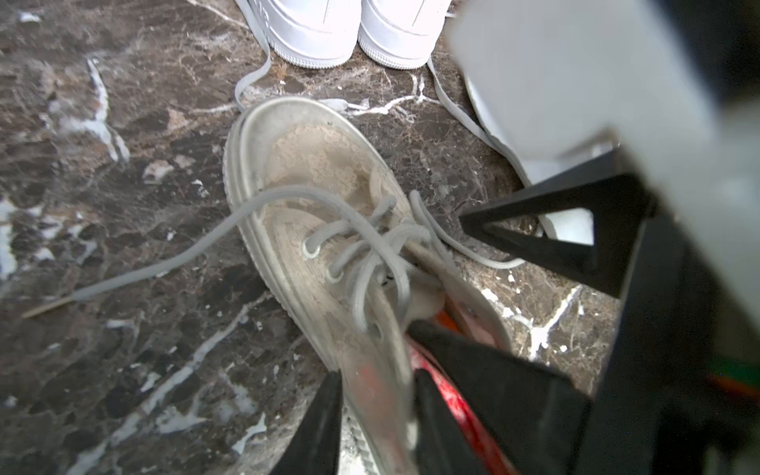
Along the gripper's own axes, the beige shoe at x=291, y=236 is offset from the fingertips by 3.7 centimeters to the left, 3.1 centimeters up and 4.5 centimeters forward.
